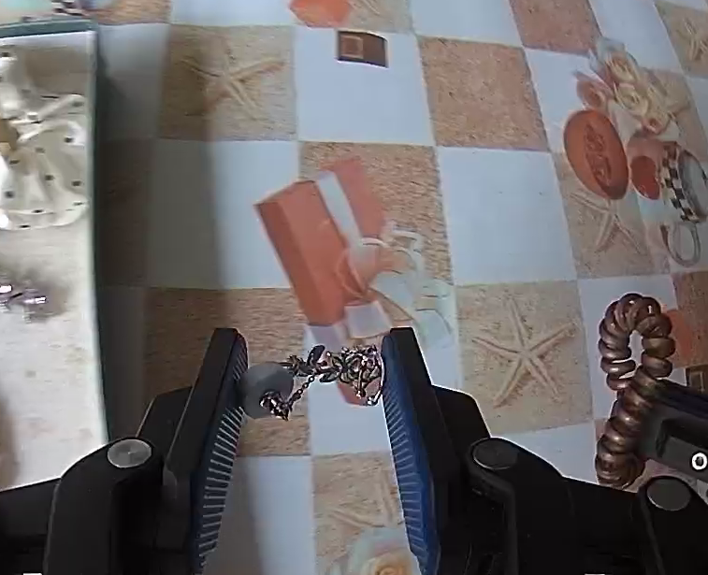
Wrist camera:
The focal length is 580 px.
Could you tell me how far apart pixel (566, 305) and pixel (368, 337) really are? 95 mm
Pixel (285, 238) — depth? 236 mm
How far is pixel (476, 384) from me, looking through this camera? 238 mm
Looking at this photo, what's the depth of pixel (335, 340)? 230 mm
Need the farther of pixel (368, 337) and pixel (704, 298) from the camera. pixel (704, 298)
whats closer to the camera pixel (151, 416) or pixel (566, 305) pixel (151, 416)
